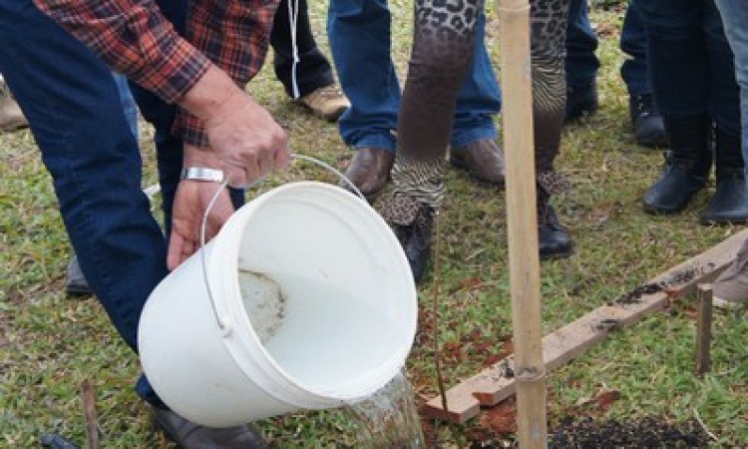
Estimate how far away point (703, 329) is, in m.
2.969
